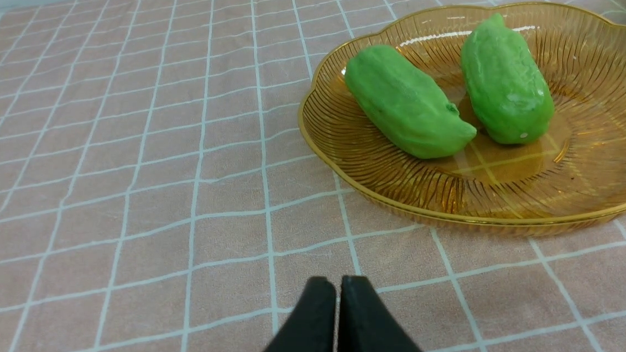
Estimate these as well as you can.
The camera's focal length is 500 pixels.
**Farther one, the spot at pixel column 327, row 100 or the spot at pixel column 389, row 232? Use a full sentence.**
In terms of distance to the camera, between the spot at pixel column 327, row 100 and the spot at pixel column 389, row 232 the larger belongs to the spot at pixel column 327, row 100.

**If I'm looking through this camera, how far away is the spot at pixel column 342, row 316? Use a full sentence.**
Seen from the camera, the spot at pixel column 342, row 316 lies at a depth of 10.3 cm.

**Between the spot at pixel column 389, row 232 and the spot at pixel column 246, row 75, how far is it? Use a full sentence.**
The direct distance between the spot at pixel column 246, row 75 and the spot at pixel column 389, row 232 works out to 23.5 cm.

